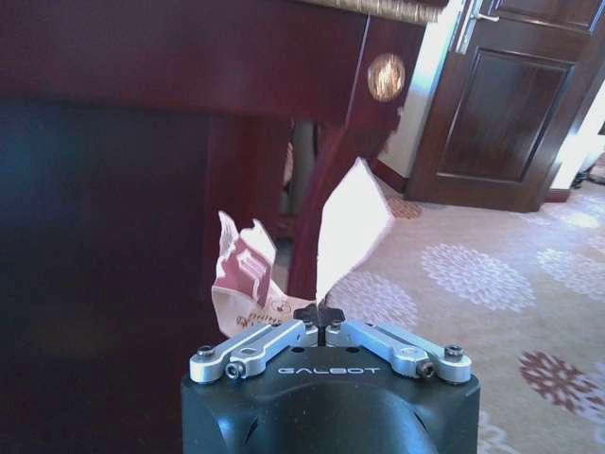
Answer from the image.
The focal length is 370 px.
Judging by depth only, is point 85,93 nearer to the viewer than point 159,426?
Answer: Yep.
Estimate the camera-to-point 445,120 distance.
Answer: Depth: 186.0 cm.
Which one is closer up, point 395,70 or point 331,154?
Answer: Point 395,70 is closest.
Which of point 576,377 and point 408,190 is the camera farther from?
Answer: Point 408,190 is more distant.
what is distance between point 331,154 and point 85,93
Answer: Estimated: 26.8 cm.
